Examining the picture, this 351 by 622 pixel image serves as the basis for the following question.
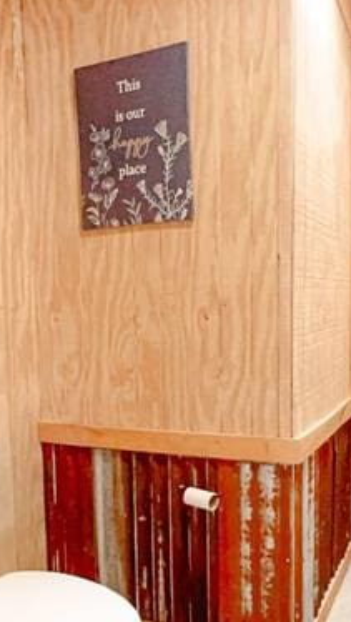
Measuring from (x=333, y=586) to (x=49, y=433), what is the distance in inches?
49.9

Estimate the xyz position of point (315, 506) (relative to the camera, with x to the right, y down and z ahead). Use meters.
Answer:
(0.48, 0.68, 1.91)

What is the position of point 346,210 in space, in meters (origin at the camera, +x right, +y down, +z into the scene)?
(0.72, -0.40, 2.45)

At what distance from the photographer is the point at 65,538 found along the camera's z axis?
206 centimetres

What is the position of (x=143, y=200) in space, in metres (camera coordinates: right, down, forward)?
(-0.10, -0.34, 1.88)

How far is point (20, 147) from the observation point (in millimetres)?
2078

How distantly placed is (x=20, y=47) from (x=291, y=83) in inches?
37.8

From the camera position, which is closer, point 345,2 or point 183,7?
point 183,7

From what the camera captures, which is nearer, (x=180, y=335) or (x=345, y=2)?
(x=180, y=335)

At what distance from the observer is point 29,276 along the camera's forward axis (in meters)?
2.08

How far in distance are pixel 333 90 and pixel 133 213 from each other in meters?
0.91

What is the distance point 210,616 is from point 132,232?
1291 millimetres

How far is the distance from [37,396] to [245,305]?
859 millimetres

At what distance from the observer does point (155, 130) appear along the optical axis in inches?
73.2

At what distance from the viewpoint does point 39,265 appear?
6.84ft

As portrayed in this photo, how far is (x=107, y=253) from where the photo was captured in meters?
1.96

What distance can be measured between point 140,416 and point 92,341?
309 millimetres

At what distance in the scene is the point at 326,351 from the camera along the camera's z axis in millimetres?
2100

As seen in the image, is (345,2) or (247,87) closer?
(247,87)

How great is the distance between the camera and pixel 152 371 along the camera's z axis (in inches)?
74.5

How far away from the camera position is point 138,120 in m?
1.89
